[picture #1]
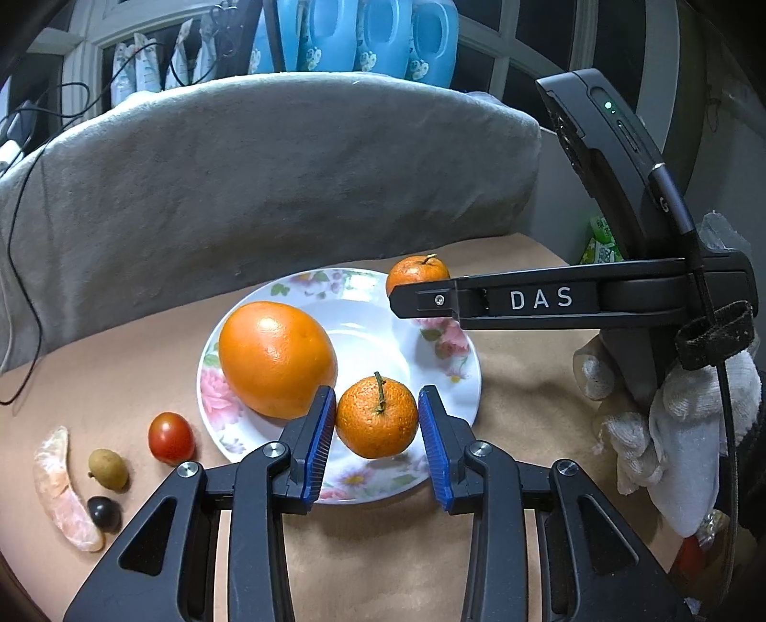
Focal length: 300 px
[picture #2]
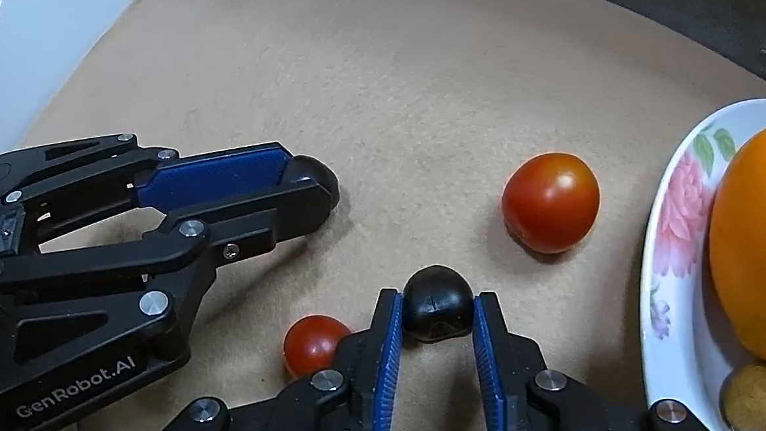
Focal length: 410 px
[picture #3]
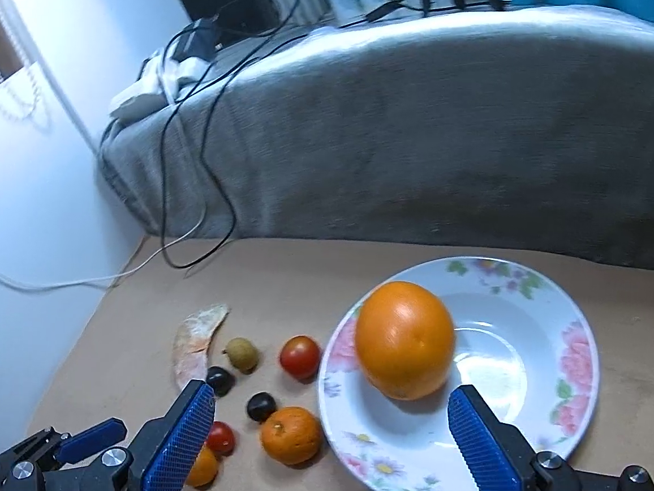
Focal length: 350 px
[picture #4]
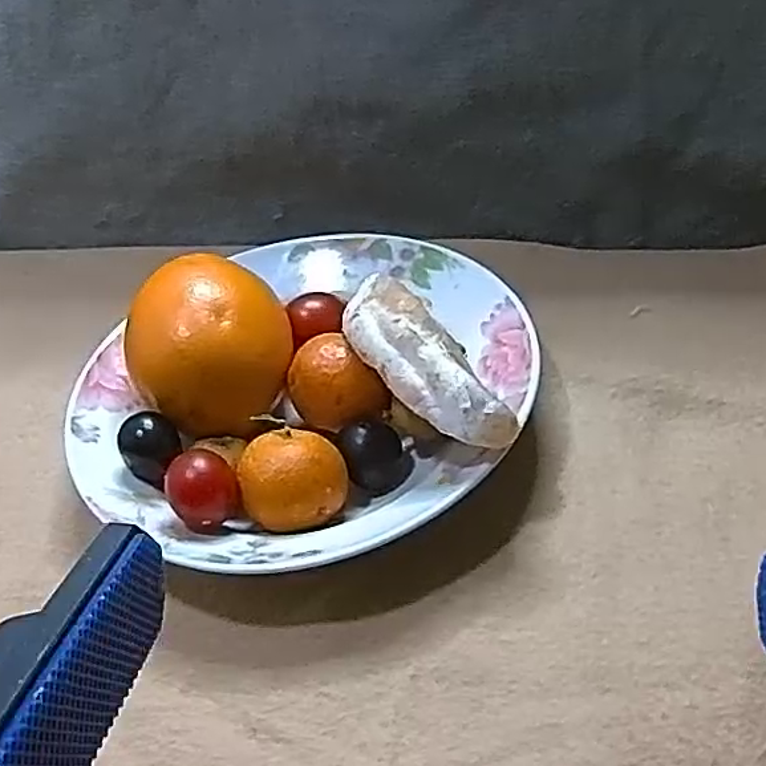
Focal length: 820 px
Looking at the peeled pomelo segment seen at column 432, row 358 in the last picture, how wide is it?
26 millimetres
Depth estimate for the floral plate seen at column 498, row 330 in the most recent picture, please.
305 millimetres
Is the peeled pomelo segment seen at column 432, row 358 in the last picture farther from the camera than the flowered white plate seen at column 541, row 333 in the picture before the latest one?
yes
